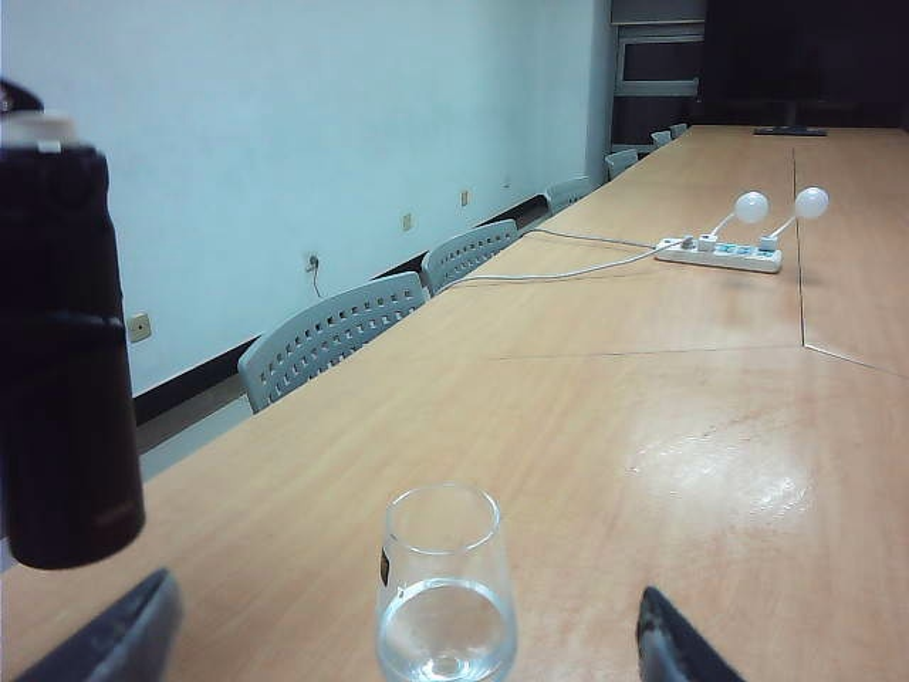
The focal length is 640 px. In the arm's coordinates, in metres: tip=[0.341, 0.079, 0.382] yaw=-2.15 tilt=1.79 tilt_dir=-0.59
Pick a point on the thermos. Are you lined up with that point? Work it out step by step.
Thermos: pixel (64, 354)
Where the gripper would land if it went straight down: below the image
Gap right in the image ≈ -0.174 m
Gap up in the image ≈ 0.191 m
Image right, in the arm's axes = (cos(yaw), sin(yaw)) = (cos(-2.15), sin(-2.15)) = (-0.547, -0.837)
Image up, in the arm's axes = (-sin(yaw), cos(yaw)) = (0.837, -0.547)
Move = gap right * image right + gap up * image up = -0.174 * (-0.547, -0.837) + 0.191 * (0.837, -0.547) = (0.255, 0.041) m
Target = tip + move = (0.341, 0.079) + (0.255, 0.041) = (0.596, 0.120) m
Distance to move = sqrt(0.255^2 + 0.041^2) = 0.258 m
Lined up (within 0.02 m)? 0.258 >= 0.02, so no
